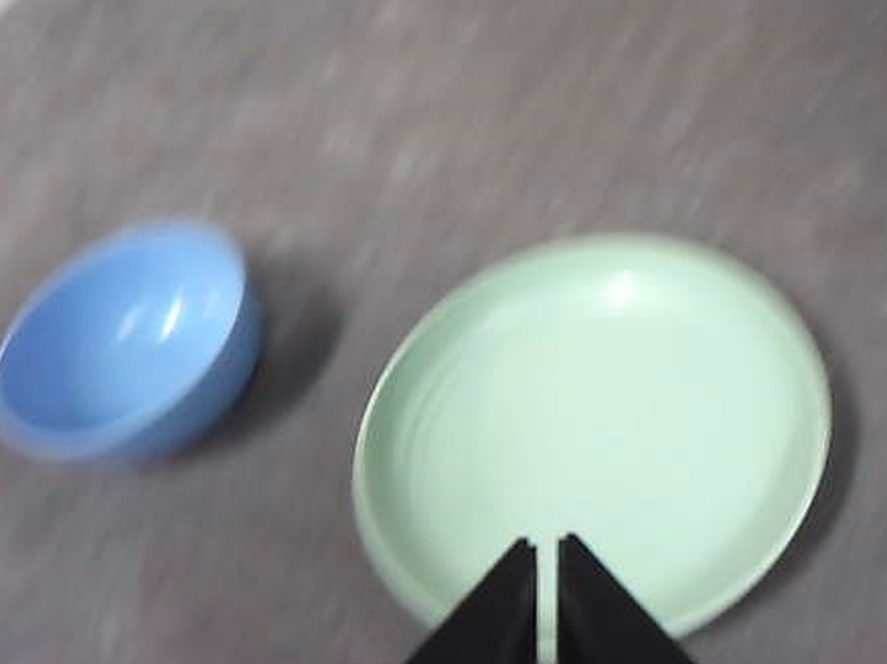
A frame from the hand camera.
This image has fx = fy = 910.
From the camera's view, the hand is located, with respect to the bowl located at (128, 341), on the right.
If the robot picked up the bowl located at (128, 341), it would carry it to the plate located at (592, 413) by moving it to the right in the frame.
